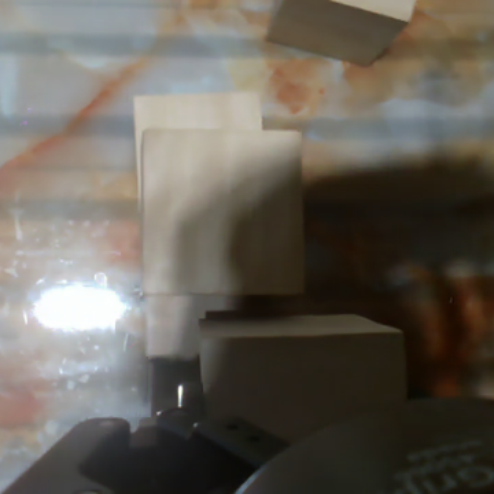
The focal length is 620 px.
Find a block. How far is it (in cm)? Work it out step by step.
Pixel: (347, 29)
Edge pixels: (268, 32), (398, 32)
Apparent size = 398 - 268 = 130 px
True size ≈ 6.8 cm
Distance = focal length * true size / apparent size = 620 * 6.8 / 130 = 32.4 cm
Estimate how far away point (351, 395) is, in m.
0.18
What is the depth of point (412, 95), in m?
0.35
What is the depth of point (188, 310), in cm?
27.6
